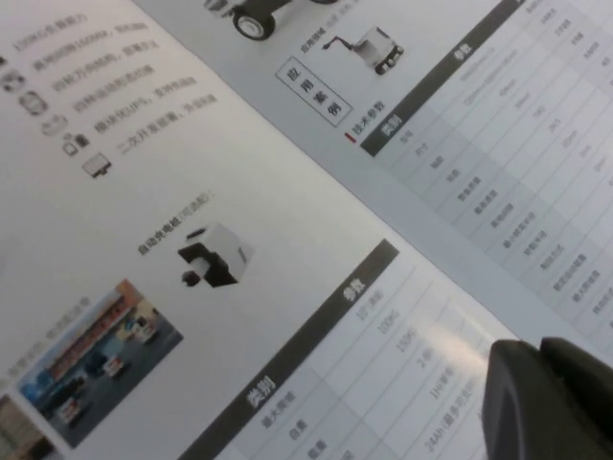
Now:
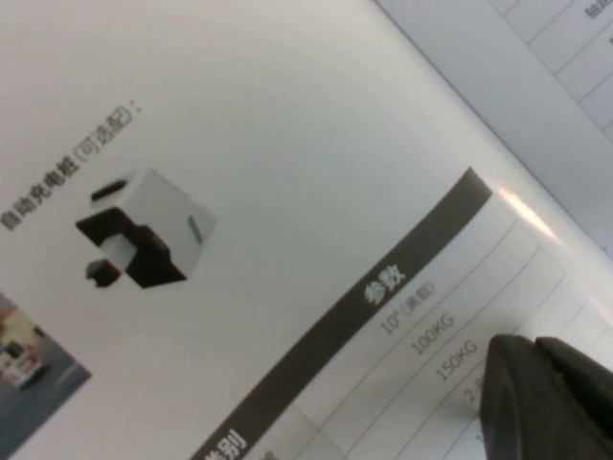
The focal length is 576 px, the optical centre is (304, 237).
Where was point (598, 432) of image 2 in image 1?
on the gripper
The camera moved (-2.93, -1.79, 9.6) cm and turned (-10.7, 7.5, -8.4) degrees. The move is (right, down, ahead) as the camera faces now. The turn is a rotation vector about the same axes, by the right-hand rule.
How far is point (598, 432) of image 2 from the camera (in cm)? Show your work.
Match in image 1: it moves with the camera, so can't triangulate
Depth by eye ~ 7.8 cm
